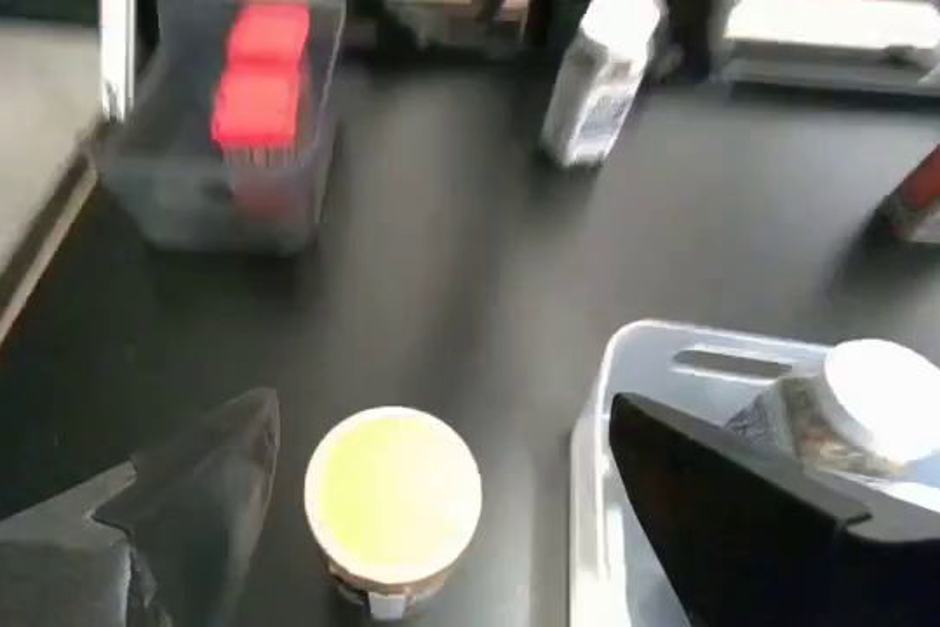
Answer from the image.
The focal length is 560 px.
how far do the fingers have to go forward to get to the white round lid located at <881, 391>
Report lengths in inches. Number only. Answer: 3.3
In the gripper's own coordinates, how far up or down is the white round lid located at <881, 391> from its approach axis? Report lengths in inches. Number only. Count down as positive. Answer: 1.6
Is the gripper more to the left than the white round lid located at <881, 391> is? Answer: Yes.
